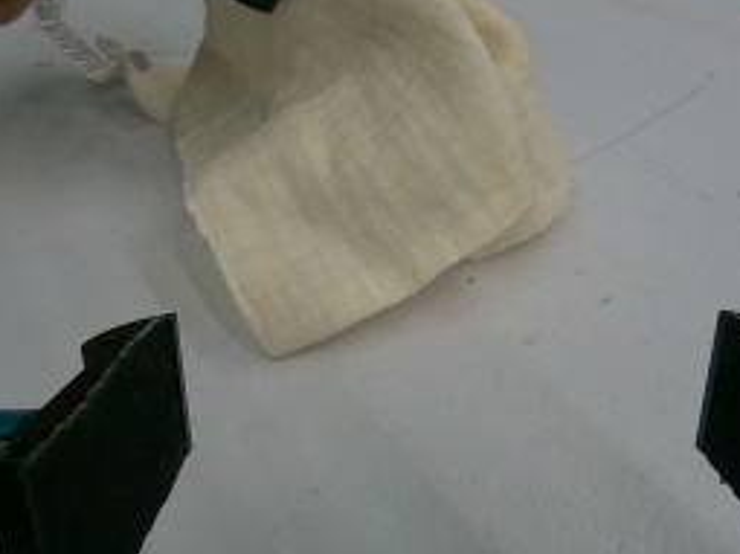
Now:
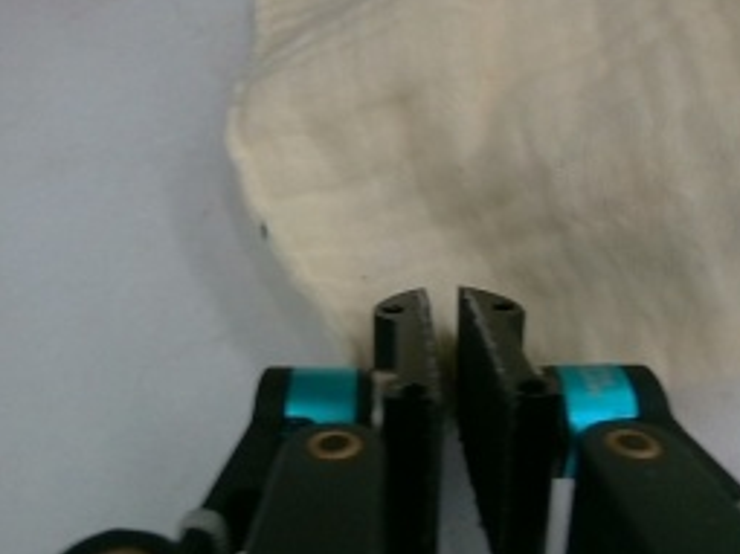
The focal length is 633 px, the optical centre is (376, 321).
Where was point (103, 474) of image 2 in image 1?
hidden
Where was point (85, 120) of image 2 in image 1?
[75, 224]
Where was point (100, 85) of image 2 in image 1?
[80, 205]
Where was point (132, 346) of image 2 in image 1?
hidden
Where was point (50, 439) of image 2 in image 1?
hidden
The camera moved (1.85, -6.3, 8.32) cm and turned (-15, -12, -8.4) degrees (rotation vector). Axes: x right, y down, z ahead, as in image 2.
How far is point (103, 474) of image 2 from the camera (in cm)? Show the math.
Match in image 1: hidden, so can't triangulate
Estimated depth: about 11.0 cm
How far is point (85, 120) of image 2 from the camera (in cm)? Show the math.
Match in image 1: (75, 224)
Lens distortion: small
Without the rotation = (75, 224) rotated by (15, 12, 8.4) degrees = (236, 22)
Shift in x = 236 - 85 = 151 px
Pixels from centre = 236 - 376 = -140 px
Depth = (focal length * move right - pixels from centre * move ahead) / shift = (633 * 1.85 - (-140) * 8.32) / 151 = (1171.05 - (-1164.8)) / 151 = 2335.85 / 151 = 15.5 cm
